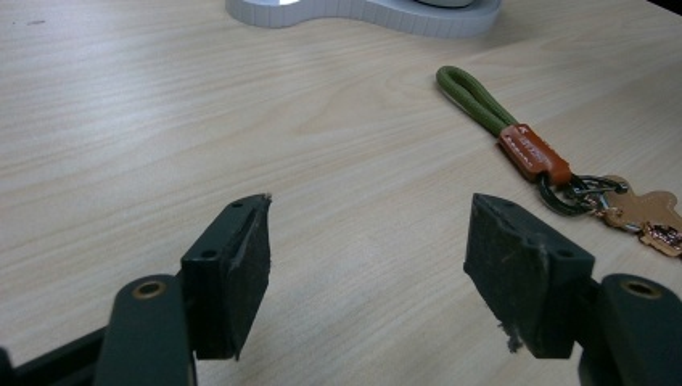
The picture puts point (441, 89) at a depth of 22.7 cm.
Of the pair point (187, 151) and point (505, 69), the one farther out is point (505, 69).
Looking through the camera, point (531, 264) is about 7.1 cm away.
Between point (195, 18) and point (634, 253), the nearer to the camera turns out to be point (634, 253).
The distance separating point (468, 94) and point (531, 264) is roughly 17.9 cm.
